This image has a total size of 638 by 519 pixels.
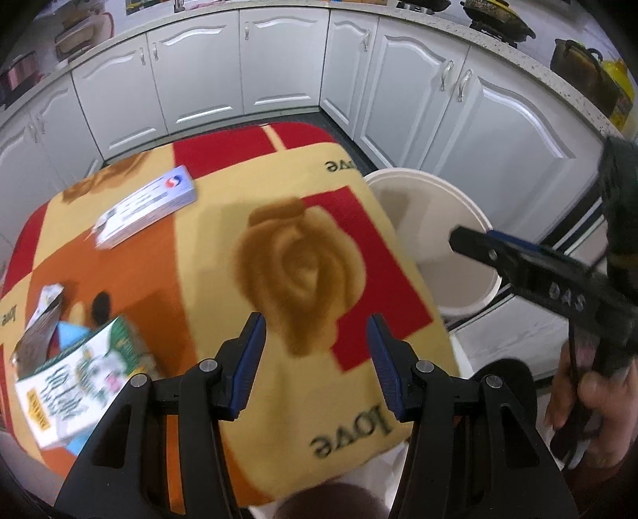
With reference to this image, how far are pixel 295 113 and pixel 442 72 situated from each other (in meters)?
1.034

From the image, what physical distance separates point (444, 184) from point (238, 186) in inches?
13.73

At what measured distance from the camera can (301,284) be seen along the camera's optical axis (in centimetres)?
18.8

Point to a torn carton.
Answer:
(44, 319)

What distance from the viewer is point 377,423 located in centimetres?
13.6

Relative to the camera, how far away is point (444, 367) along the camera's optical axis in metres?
0.161

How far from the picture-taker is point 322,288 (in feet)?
0.618

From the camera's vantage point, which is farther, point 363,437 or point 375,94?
point 375,94

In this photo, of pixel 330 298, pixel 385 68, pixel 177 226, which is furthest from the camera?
pixel 385 68

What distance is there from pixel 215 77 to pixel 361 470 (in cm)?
147.2

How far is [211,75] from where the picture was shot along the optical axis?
91.4 cm

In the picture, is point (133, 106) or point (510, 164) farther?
point (133, 106)

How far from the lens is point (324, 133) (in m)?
0.319

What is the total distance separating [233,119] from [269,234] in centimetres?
134.9

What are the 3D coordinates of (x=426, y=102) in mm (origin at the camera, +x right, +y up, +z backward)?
(353, 506, -603)

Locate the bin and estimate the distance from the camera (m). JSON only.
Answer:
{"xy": [419, 176], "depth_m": 0.390}

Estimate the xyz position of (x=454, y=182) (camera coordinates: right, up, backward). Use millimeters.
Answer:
(423, 240, -637)

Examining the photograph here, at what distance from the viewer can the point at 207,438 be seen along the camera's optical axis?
0.047 metres

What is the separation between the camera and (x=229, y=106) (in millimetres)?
1123
